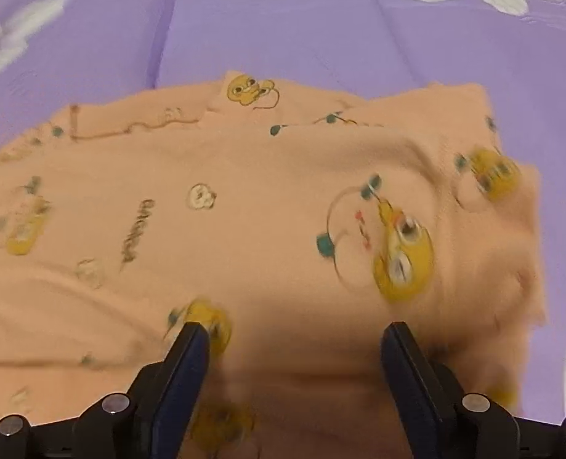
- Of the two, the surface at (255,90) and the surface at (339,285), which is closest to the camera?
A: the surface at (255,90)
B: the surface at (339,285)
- B
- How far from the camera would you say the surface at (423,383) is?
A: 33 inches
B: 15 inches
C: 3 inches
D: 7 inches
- C
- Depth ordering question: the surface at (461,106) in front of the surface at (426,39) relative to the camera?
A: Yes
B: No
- A
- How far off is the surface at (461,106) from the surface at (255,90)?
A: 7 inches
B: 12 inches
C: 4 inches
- C
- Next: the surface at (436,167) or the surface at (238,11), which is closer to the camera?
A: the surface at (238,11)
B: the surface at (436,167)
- B
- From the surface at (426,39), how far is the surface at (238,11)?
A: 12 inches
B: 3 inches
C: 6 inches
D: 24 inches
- C
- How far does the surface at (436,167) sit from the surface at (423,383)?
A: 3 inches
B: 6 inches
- A
